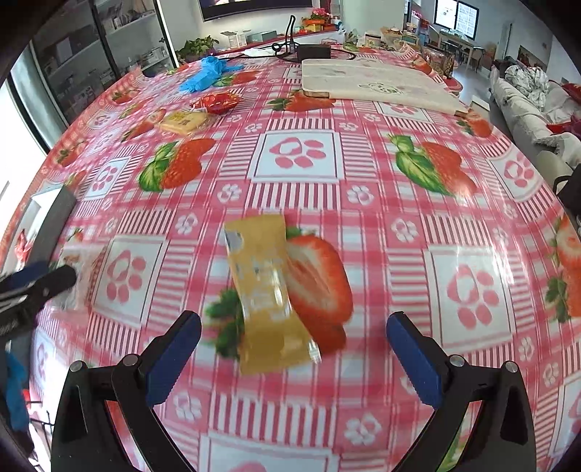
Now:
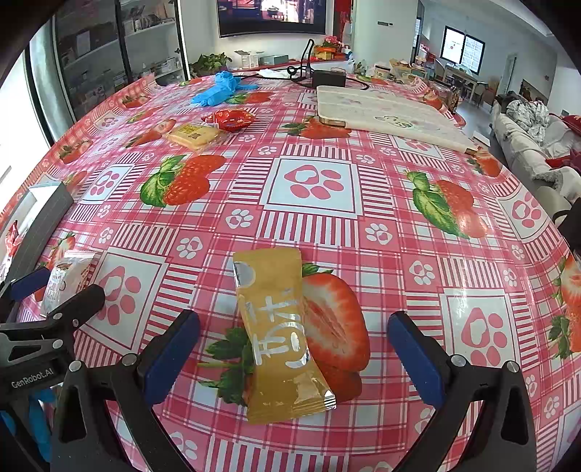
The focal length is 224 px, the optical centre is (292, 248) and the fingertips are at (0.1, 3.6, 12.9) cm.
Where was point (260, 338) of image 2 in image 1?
[248, 296]
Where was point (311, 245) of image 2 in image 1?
[294, 210]
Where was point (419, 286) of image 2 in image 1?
[401, 243]
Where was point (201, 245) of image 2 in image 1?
[196, 221]
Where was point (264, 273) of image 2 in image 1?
[252, 239]
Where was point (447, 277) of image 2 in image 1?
[431, 234]
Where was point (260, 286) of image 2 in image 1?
[248, 250]
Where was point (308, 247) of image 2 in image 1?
[292, 212]
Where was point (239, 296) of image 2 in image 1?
[230, 262]
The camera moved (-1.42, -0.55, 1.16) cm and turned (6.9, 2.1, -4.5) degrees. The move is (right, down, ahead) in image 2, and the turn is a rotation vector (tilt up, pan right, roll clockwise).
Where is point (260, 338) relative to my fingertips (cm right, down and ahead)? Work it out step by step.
Match in image 1: (248, 296)
Lens distortion: small
Without the rotation = (248, 296) rotated by (-6.9, -2.1, 4.5) degrees = (233, 321)
Shift in x = 233 - 260 = -27 px
Pixels from centre = 233 - 292 = -59 px
Depth = (focal length * move right - pixels from centre * move ahead) / shift = (224 * (-1.42) - (-59) * 1.16) / (-27) = (-318.08 - (-68.44)) / (-27) = -249.64 / (-27) = 9.2 cm
Right of the camera ≈ -1.4 cm
Down from the camera ≈ 4.0 cm
Offset = (right, down, depth) - fingertips = (-1.4, 4.0, 9.2) - (0.1, 3.6, 12.9) = (-1.5, 0.4, -3.7) cm
Between the fingers? maybe
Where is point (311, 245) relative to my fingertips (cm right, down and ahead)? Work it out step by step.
Match in image 1: (294, 210)
Lens distortion: small
Without the rotation = (294, 210) rotated by (-6.9, -2.1, 4.5) degrees = (288, 237)
Shift in x = 288 - 311 = -23 px
Pixels from centre = 288 - 292 = -4 px
Depth = (focal length * move right - pixels from centre * move ahead) / shift = (224 * (-1.42) - (-4) * 1.16) / (-23) = (-318.08 - (-4.64)) / (-23) = -313.44 / (-23) = 13.6 cm
Right of the camera = (x - centre x) * depth / focal length = (311 - 292) * 13.6 / 224 = 1.2 cm
Down from the camera = (y - centre y) * depth / focal length = (245 - 248) * 13.6 / 224 = -0.2 cm
Offset = (right, down, depth) - fingertips = (1.2, -0.2, 13.6) - (0.1, 3.6, 12.9) = (1.1, -3.8, 0.7) cm
Between the fingers? no
